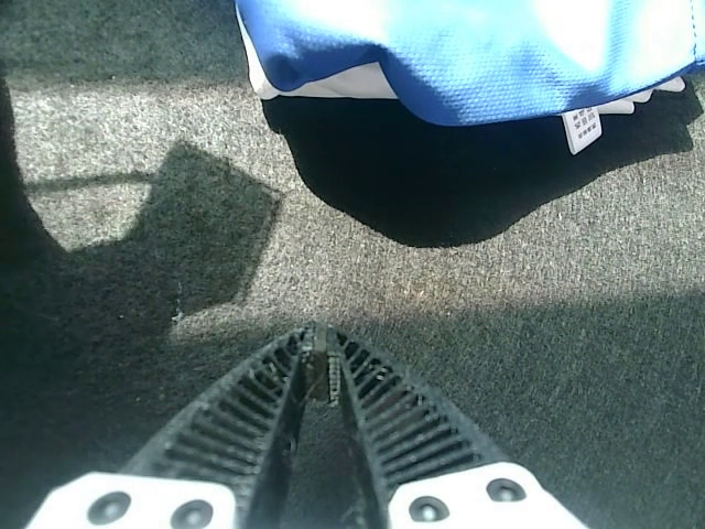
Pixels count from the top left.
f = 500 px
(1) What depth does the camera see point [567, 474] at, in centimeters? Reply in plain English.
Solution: Close to 16.6 cm.
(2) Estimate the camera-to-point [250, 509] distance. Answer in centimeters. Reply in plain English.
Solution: Somewhere near 7.7 cm.
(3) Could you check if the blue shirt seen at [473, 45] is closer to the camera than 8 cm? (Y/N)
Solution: N
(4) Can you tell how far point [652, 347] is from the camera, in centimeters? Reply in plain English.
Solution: I'd estimate 18.5 cm.
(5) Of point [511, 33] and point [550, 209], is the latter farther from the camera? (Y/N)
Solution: Y
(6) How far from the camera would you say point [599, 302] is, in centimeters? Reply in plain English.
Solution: Close to 18.5 cm.
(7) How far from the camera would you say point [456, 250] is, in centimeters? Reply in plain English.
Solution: 17.8 cm.
